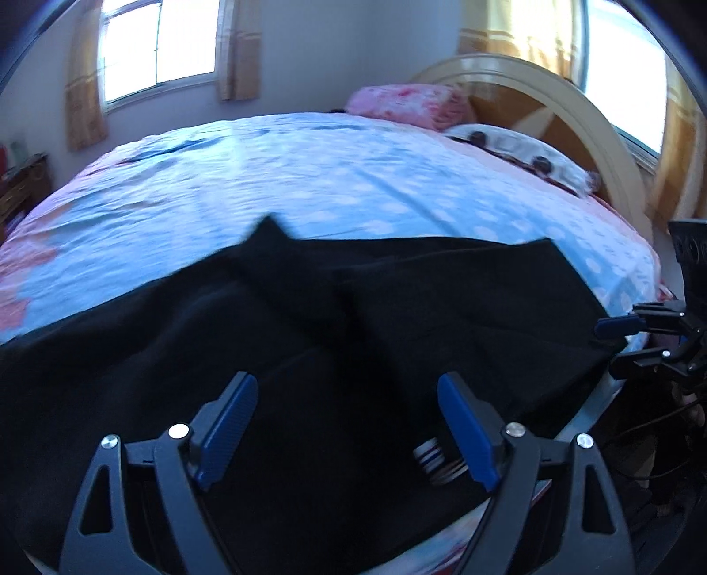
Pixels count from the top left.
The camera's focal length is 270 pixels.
<question>Would the black pants located at (309, 335) be more than 10 cm from the camera in this shot? Reply YES or NO.</question>
<answer>YES</answer>
<question>Would the bed located at (309, 176) be more than 10 cm from the camera in this shot? Reply YES or NO.</question>
<answer>YES</answer>
<question>Would point (417, 463) be more than 20 cm from the camera in this shot? Reply YES or NO.</question>
<answer>NO</answer>
<question>Would point (215, 516) be more than 20 cm from the camera in this shot? Reply YES or NO.</question>
<answer>NO</answer>
<question>Would point (443, 179) be more than 20 cm from the camera in this shot? Reply YES or NO.</question>
<answer>YES</answer>
